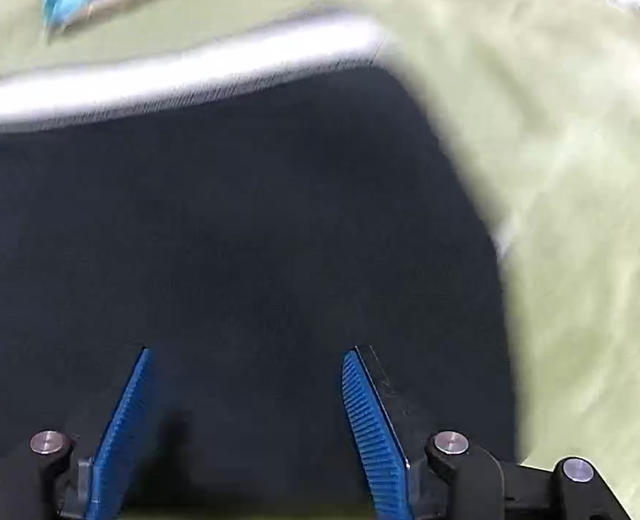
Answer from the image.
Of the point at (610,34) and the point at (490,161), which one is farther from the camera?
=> My answer is the point at (610,34).
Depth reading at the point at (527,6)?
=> Maybe 53.3 cm.
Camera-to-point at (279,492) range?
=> Maybe 12.0 cm.
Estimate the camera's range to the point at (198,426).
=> Looks like 12.7 cm.
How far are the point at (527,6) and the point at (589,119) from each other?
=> ~32.1 cm
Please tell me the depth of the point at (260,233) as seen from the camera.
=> It's roughly 17.2 cm from the lens.
